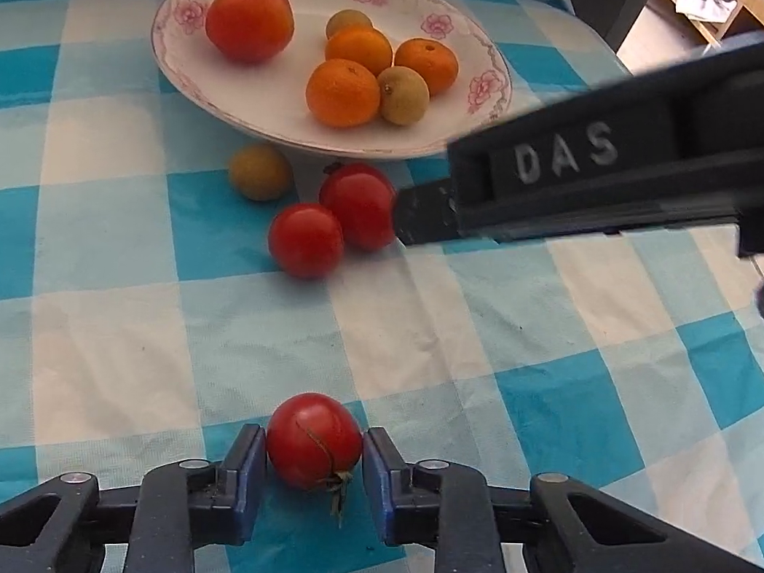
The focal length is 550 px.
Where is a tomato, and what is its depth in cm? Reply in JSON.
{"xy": [314, 440], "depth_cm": 14.6}
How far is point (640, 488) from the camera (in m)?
0.185
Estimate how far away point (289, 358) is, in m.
0.191
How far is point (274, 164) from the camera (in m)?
0.213
